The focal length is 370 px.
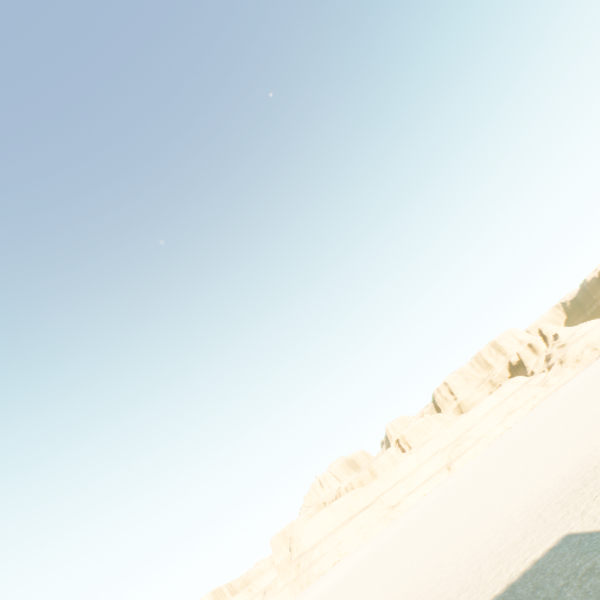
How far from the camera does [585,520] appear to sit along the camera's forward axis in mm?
12879

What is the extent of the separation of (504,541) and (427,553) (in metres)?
11.2

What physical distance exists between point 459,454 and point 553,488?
217ft

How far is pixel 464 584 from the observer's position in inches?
600

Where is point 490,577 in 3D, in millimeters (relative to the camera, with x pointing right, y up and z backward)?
(7472, -10914, -13960)

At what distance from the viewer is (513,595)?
11.4 m

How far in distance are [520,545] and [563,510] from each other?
7.66 ft

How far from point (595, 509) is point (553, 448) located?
1798 centimetres

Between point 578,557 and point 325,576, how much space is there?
57.5 metres

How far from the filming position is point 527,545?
14.4 meters

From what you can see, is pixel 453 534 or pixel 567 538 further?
pixel 453 534

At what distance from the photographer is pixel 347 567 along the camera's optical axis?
5175cm

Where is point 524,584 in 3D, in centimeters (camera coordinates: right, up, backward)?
(728, -926, -1156)

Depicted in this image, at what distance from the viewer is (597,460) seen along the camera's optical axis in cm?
1818

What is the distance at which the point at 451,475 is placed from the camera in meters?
71.3

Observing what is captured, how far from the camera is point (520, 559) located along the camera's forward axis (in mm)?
13591

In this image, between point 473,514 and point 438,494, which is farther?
point 438,494

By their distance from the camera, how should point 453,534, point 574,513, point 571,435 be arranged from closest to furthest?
1. point 574,513
2. point 453,534
3. point 571,435

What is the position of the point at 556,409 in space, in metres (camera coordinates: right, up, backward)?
(36.22, -15.74, -52.57)

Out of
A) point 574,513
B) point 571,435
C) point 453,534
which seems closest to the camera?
point 574,513

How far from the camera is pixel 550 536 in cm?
1365

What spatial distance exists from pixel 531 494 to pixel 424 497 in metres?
54.5

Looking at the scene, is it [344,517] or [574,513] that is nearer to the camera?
[574,513]
